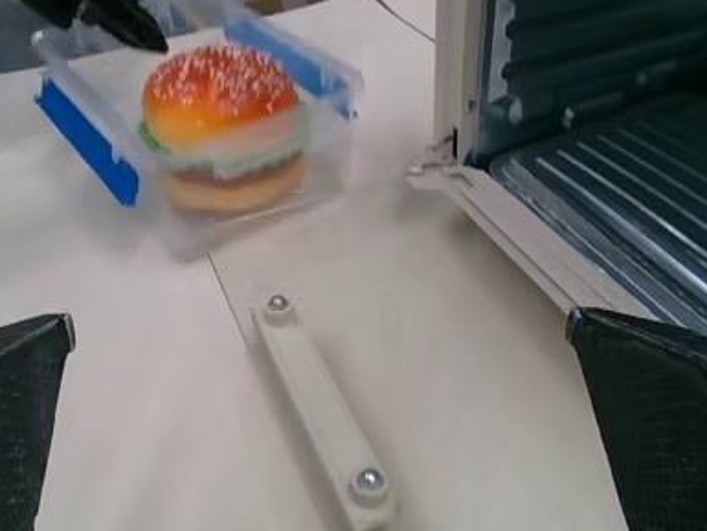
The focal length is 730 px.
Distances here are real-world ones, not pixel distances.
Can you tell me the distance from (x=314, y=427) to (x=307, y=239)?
148mm

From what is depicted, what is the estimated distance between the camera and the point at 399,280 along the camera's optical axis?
37.5cm

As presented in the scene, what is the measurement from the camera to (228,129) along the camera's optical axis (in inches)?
15.19

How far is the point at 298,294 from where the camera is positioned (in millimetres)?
373

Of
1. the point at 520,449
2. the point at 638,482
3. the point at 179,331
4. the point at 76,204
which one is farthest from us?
the point at 76,204

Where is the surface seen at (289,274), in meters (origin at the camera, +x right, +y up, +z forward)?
(-0.035, -0.005, 0.386)

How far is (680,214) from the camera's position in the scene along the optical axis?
34.5cm

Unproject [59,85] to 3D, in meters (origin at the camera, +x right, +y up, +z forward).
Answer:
(-0.181, 0.111, 0.432)

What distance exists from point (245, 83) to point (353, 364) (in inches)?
6.65

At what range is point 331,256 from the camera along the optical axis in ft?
1.297

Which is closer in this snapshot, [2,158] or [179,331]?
[179,331]

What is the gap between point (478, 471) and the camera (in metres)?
0.280

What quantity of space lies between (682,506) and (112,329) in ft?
1.058

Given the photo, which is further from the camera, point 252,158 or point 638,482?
point 252,158

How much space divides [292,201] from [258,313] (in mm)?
112

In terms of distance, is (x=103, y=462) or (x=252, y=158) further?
(x=252, y=158)

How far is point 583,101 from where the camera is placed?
0.405 metres

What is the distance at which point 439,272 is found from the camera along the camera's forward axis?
1.243 ft

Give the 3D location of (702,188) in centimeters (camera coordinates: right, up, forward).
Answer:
(16.6, 3.7, 35.9)

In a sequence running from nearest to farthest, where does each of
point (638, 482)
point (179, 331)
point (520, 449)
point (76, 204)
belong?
point (638, 482) → point (520, 449) → point (179, 331) → point (76, 204)

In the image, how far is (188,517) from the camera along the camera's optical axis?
0.888 feet

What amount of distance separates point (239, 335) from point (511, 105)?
0.185 meters

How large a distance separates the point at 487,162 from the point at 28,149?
322mm
